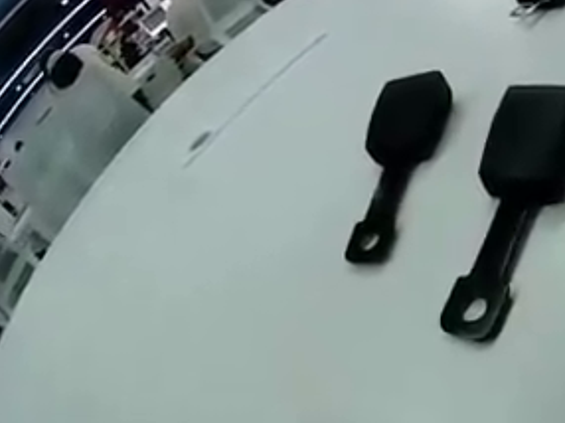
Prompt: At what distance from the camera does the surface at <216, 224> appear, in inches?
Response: 15.9 in

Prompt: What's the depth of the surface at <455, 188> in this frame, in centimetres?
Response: 23.7 cm

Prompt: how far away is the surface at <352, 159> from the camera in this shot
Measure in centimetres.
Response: 32.8 cm

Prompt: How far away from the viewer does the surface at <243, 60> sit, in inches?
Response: 33.0 in

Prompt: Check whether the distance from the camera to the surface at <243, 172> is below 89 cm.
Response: yes

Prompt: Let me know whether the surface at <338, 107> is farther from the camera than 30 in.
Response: no

